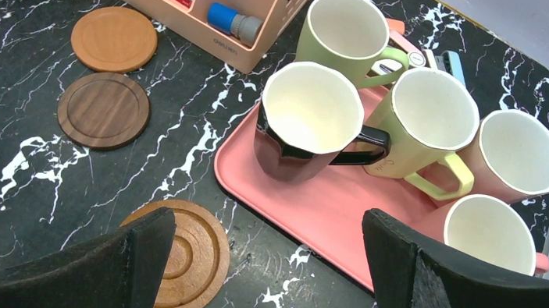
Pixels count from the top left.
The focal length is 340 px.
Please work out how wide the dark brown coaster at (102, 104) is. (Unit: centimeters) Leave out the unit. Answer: 8.8
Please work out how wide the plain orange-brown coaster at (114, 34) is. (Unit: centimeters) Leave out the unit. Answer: 9.0
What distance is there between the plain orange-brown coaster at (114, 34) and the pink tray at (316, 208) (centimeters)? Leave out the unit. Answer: 30.0
